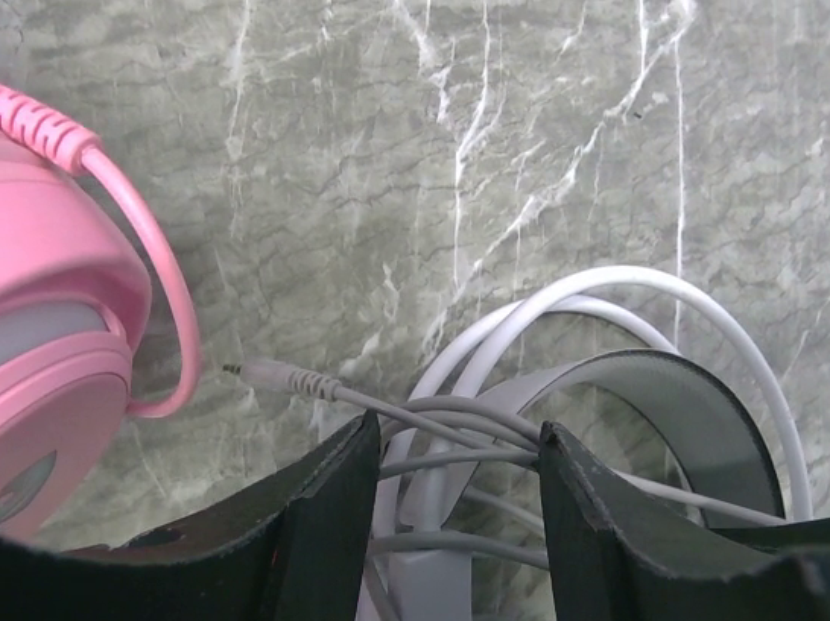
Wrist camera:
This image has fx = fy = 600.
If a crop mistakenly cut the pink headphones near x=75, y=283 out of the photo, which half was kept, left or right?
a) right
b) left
a) right
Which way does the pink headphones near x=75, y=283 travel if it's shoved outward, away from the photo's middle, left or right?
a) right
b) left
b) left
